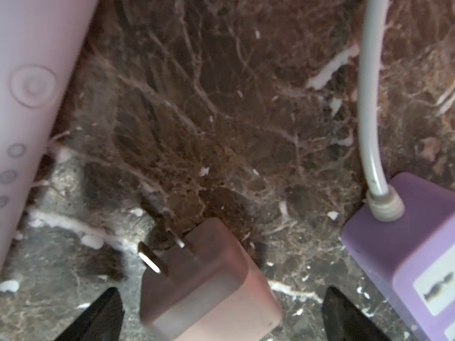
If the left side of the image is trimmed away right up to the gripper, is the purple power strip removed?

No

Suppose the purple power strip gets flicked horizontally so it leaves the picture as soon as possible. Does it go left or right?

Right

